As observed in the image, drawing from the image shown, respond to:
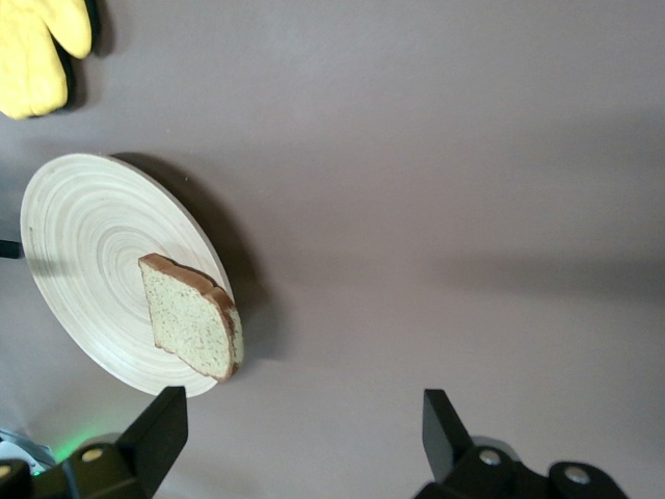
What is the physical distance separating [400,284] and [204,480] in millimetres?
495

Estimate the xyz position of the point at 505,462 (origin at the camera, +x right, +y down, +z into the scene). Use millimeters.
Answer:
(43, 54, 101)

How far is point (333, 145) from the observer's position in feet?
1.100

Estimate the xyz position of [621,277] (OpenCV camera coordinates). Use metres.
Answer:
(0.208, 0.019, 0.288)

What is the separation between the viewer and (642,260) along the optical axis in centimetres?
27.9

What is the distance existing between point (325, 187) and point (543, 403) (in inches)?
10.61

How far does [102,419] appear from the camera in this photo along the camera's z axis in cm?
67.5

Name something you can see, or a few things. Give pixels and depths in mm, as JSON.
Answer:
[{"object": "bread", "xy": [188, 317], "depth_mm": 409}]

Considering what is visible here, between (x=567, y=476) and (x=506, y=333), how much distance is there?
261 mm

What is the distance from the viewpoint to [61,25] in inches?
14.46

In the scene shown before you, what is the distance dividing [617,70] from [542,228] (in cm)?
10.9

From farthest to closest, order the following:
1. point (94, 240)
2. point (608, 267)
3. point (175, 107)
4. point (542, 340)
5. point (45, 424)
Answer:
point (45, 424)
point (94, 240)
point (175, 107)
point (542, 340)
point (608, 267)

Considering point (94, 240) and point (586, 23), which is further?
point (94, 240)

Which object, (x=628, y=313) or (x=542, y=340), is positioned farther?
(x=542, y=340)

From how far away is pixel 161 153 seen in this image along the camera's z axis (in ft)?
1.341

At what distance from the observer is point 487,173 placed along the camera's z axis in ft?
0.975

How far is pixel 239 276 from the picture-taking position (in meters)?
0.432

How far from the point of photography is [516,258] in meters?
0.312
